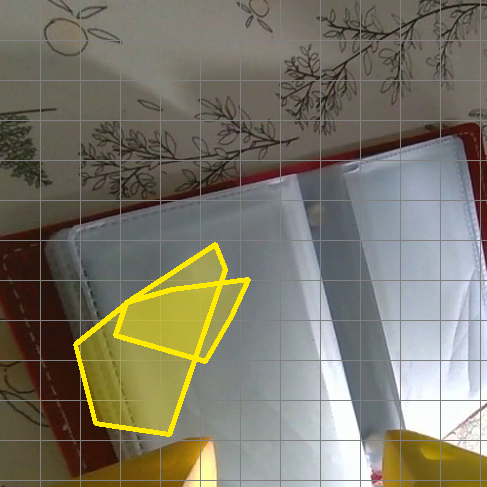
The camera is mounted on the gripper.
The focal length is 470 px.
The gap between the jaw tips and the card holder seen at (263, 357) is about 3 cm.
